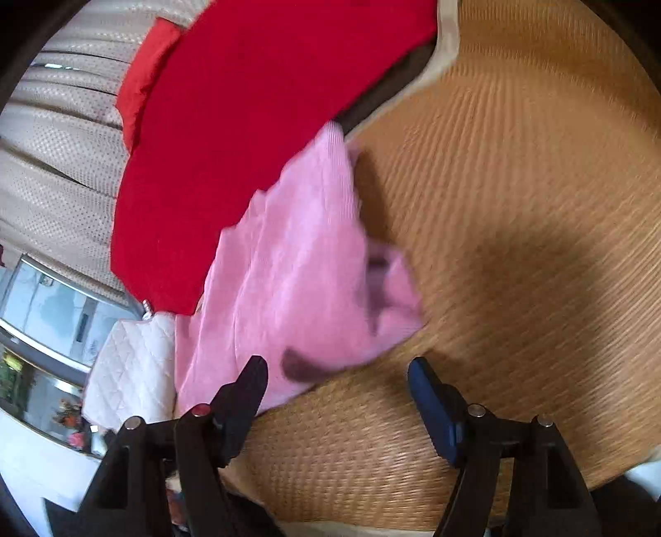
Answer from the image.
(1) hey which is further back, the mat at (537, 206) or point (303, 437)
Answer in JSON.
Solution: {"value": "point (303, 437)"}
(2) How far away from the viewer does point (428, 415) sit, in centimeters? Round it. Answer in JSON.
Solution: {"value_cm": 9}
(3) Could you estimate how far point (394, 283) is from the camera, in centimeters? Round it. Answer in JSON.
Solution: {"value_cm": 17}
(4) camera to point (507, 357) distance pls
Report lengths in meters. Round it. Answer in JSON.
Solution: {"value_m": 0.10}
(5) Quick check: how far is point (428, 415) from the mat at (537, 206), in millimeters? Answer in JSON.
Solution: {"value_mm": 133}
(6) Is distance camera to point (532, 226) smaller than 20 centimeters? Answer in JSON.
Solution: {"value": true}
